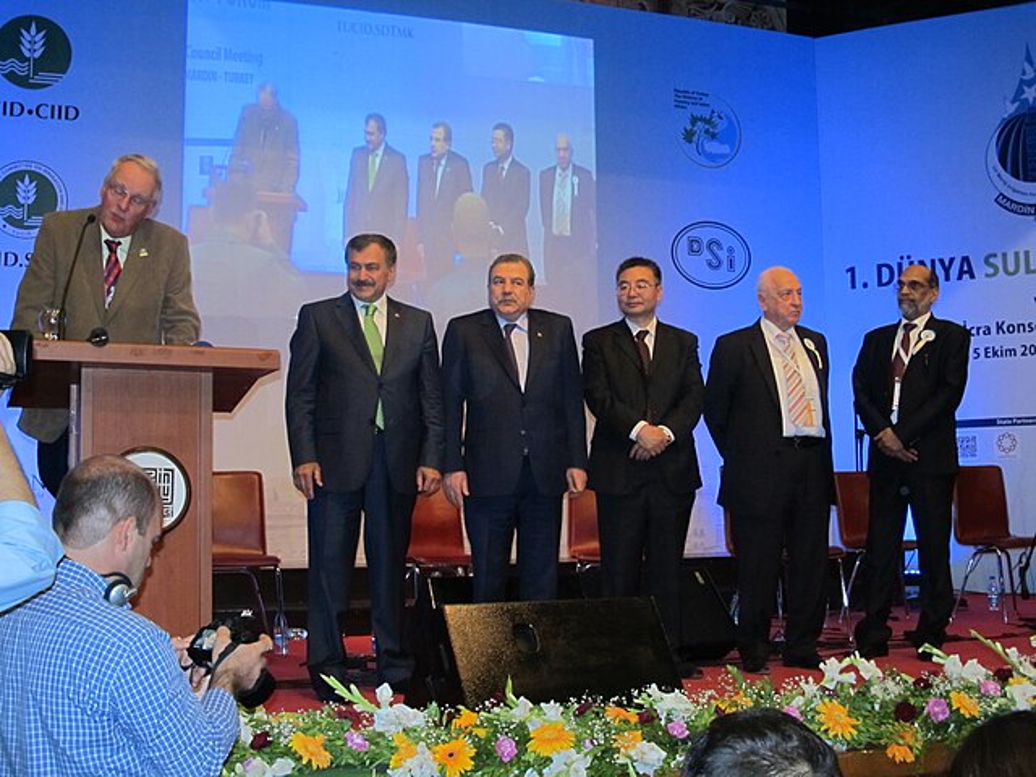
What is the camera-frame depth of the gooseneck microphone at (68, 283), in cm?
363.5
